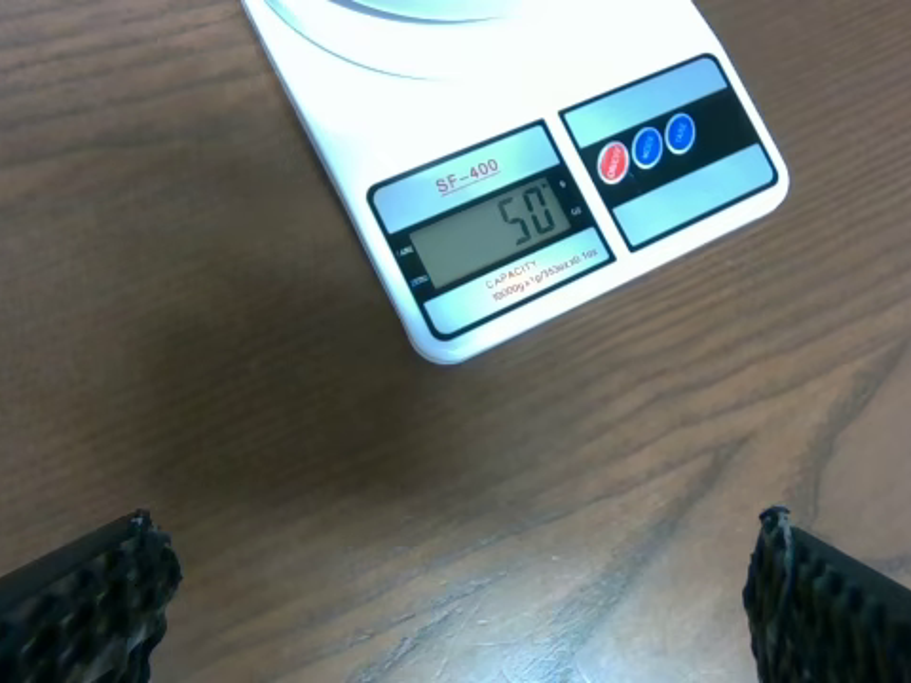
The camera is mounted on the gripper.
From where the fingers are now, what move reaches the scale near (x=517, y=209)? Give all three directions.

right: 1.7 centimetres, up: 2.2 centimetres and forward: 13.2 centimetres

